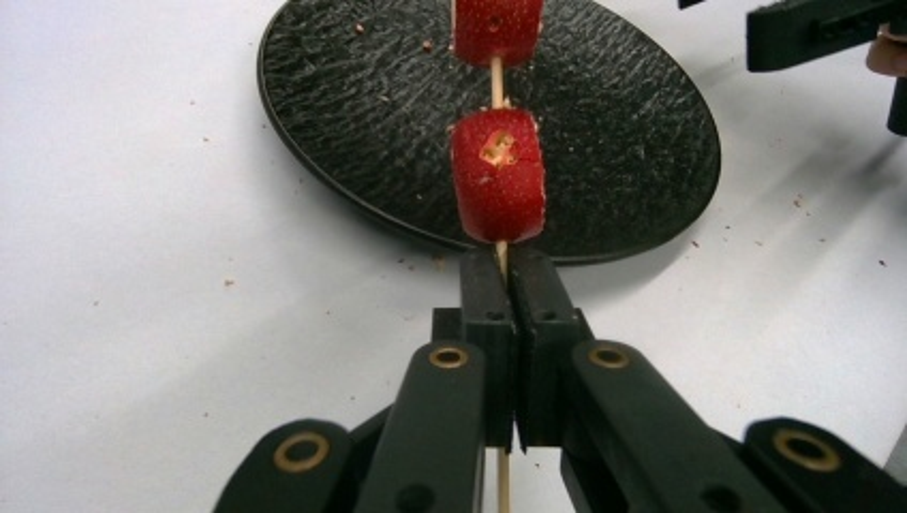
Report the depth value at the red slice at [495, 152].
about 89 mm
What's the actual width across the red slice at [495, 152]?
about 17 mm
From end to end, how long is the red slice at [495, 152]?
about 26 mm
